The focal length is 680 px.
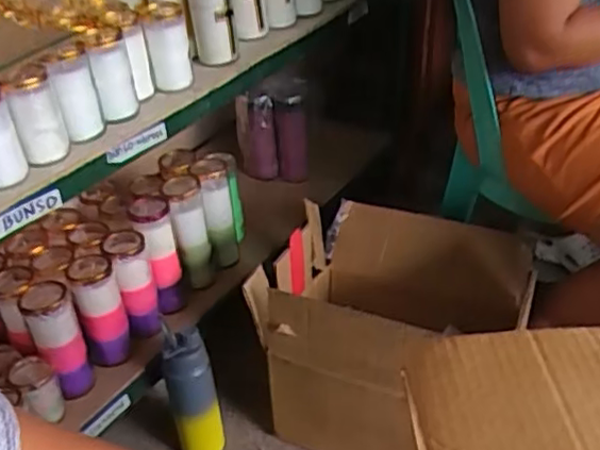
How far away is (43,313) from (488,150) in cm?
75.9

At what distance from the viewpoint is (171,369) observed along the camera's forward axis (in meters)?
1.120

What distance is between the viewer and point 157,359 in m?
1.145

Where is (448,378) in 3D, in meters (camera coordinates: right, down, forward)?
(0.088, 0.091, 0.403)

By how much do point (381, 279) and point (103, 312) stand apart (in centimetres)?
51.6

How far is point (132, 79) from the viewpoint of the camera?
3.371 ft

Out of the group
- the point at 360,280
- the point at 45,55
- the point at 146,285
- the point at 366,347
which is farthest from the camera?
the point at 360,280

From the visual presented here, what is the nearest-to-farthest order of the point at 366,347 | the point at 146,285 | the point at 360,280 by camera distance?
the point at 366,347
the point at 146,285
the point at 360,280

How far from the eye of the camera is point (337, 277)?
133.6 centimetres

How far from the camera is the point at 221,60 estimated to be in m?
1.253

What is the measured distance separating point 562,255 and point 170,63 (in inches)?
42.03

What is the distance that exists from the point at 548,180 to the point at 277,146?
0.770 m

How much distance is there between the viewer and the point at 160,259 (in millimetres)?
1219

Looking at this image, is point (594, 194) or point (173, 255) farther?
point (173, 255)

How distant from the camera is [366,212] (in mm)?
1357

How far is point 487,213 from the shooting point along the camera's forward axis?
4.252 feet

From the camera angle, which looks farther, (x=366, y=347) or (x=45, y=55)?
(x=366, y=347)

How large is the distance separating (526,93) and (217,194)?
0.596 metres

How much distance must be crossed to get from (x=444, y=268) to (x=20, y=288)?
2.386ft

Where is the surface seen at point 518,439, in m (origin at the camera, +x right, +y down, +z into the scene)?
(0.118, 0.116, 0.362)

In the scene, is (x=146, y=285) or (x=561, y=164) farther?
(x=146, y=285)

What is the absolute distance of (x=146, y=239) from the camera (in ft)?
3.888

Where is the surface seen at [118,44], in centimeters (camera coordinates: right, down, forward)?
(-26.4, -26.2, 100.0)
